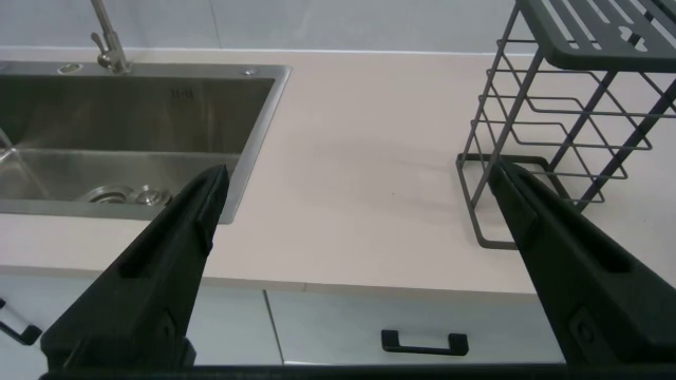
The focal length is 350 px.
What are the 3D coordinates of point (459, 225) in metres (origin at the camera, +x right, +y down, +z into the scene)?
(0.135, 0.032, 0.375)

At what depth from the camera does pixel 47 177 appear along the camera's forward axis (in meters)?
0.664

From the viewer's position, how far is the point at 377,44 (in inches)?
28.94

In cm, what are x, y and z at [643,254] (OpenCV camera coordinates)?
(31.5, 6.0, 35.0)

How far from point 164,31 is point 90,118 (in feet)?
0.773

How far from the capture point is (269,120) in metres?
0.526

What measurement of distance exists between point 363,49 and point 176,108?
0.403 m

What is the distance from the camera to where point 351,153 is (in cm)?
46.8

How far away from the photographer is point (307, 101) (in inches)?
22.55

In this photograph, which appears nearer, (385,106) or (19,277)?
(19,277)

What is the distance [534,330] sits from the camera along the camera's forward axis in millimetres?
388

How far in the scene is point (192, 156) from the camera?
711 millimetres

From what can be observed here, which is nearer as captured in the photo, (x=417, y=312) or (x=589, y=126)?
(x=417, y=312)

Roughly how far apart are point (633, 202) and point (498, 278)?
0.735 ft

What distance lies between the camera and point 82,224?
0.376m

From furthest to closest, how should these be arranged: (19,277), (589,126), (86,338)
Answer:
(589,126), (19,277), (86,338)

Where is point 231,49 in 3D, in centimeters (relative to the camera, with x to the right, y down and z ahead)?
(-22.6, -31.8, 74.2)

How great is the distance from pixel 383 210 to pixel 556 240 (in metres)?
0.300

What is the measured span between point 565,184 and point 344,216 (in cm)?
28.2

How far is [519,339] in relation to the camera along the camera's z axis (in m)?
0.406

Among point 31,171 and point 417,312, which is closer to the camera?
point 417,312

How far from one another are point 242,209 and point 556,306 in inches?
13.48

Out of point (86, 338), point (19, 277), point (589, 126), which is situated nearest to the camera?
point (86, 338)
